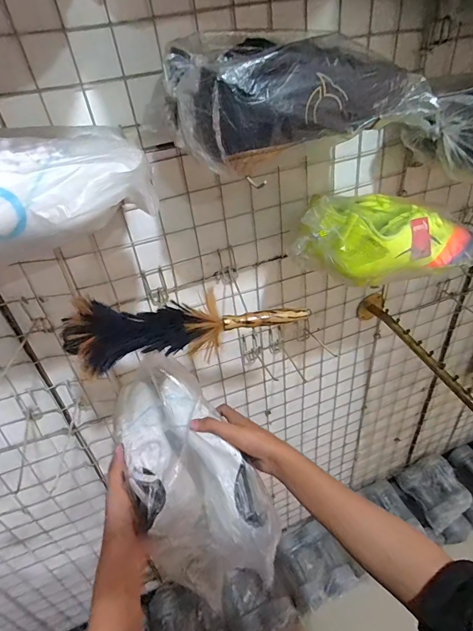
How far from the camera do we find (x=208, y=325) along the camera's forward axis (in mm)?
490

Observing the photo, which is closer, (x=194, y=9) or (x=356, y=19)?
(x=194, y=9)

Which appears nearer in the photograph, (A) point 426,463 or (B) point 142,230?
(B) point 142,230

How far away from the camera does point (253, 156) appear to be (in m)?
0.39

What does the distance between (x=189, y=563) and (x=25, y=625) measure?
1023 millimetres

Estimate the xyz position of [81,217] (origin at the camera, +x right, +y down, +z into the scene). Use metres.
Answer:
(-0.136, -0.086, 0.325)

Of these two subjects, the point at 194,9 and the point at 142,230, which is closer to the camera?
the point at 194,9

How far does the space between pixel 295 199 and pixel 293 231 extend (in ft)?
0.18

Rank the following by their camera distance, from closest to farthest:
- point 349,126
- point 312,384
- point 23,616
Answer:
point 349,126 → point 312,384 → point 23,616

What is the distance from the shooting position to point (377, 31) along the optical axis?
1.704ft

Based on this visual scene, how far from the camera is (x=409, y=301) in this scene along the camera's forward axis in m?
0.88

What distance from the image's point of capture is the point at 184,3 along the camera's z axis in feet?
1.41

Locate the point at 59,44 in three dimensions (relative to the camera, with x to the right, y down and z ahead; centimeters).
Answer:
(-19.6, -30.2, 41.1)

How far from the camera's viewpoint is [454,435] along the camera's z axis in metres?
1.41

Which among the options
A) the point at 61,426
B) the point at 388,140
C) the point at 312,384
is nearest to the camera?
the point at 388,140

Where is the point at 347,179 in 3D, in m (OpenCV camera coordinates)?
(0.194, -0.238, 0.651)

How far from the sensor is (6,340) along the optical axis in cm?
57.5

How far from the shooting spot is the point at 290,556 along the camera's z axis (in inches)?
50.93

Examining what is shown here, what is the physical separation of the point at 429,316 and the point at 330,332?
0.29 metres

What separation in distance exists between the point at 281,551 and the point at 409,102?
4.607 feet

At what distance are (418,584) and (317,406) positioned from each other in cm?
60.1

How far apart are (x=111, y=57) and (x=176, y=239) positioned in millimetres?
242

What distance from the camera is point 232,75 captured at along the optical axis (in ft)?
1.13
